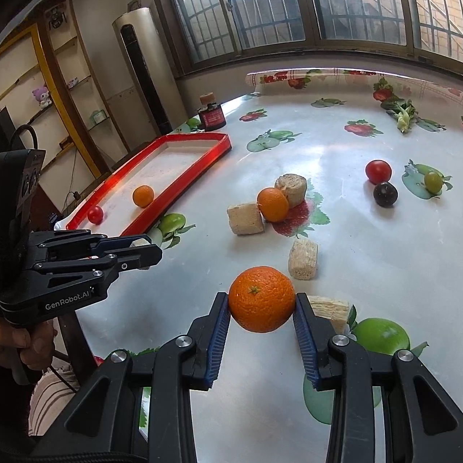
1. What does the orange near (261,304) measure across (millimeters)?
34 millimeters
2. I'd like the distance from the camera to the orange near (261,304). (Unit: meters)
0.103 meters
